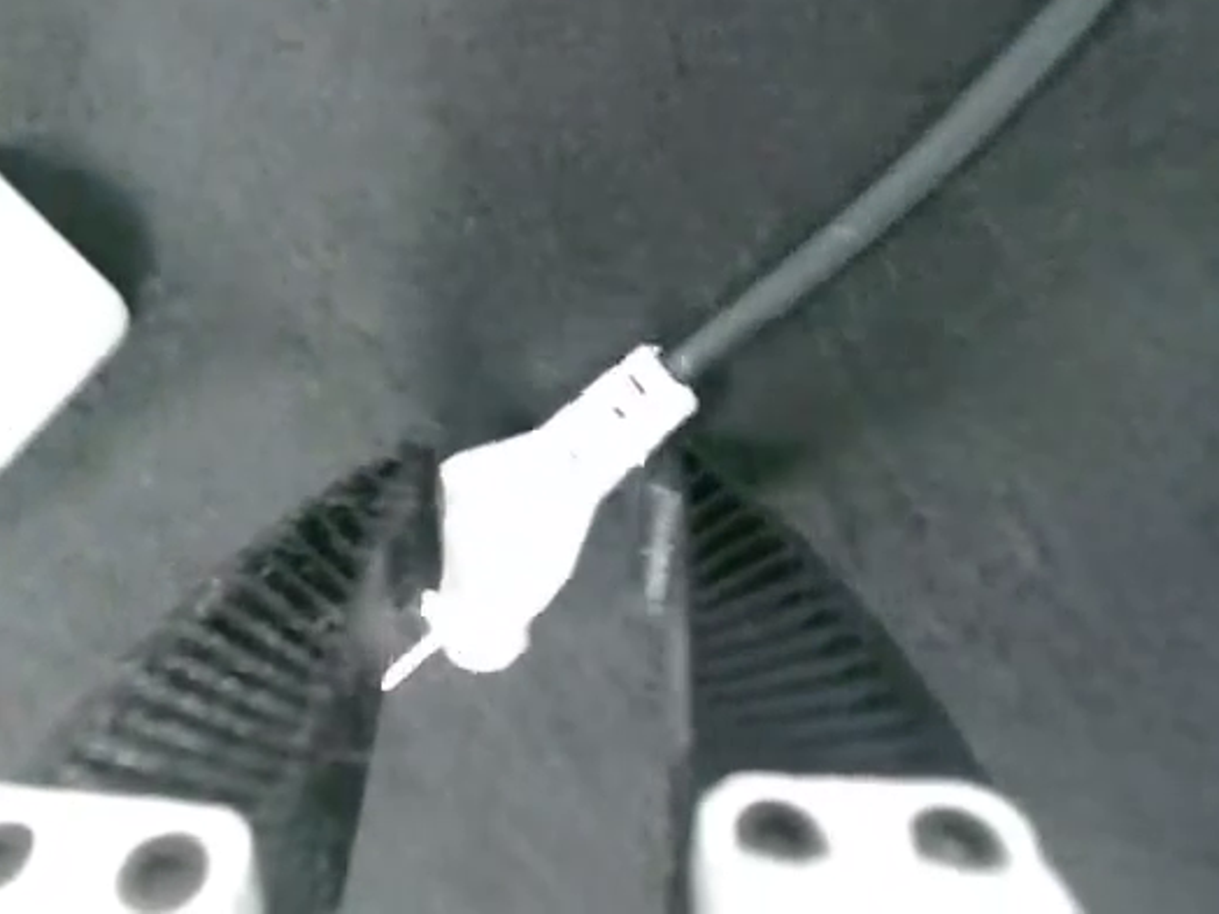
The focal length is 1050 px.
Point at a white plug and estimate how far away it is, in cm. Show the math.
Pixel: (519, 496)
Edges: (446, 464), (578, 559)
Size in pixels = √((578 - 446)² + (559 - 464)²) = 163 px
Real size ≈ 1.8 cm
Distance from the camera = focal length · real size / size in pixels = 1050 · 1.8 / 163 = 11.6 cm
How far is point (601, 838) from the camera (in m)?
0.141
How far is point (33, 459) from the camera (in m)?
0.131
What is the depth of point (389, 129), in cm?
10.9
